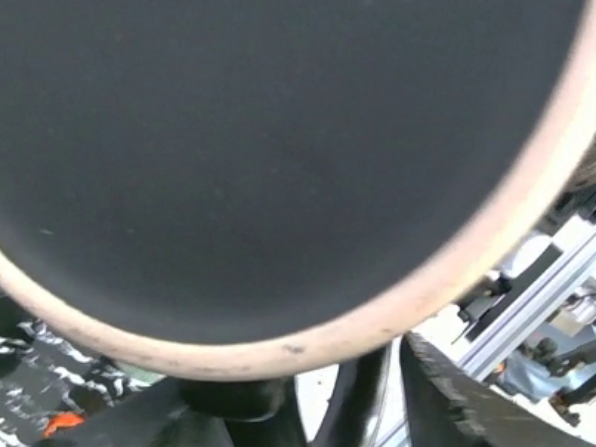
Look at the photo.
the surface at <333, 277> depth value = 6.3 cm
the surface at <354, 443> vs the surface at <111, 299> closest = the surface at <111, 299>
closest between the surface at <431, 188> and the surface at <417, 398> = the surface at <431, 188>
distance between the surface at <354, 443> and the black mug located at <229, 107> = 9.5 cm
